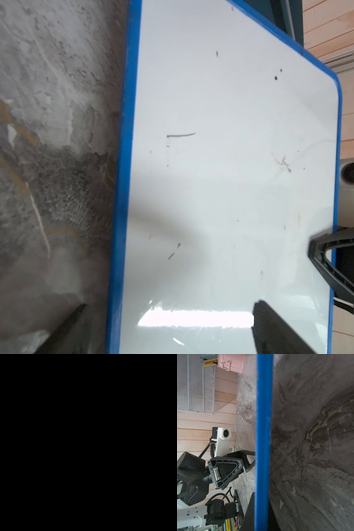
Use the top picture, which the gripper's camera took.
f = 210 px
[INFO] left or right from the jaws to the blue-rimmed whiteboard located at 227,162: Right.
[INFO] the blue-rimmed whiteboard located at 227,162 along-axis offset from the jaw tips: 71 mm.
